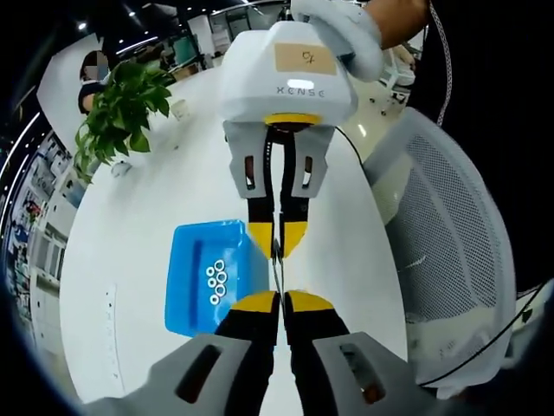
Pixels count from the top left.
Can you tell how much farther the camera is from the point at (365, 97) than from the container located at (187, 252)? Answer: 1594 millimetres
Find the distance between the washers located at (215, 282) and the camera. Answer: 257 millimetres
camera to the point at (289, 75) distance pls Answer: 56 millimetres
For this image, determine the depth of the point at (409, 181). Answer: 275 millimetres
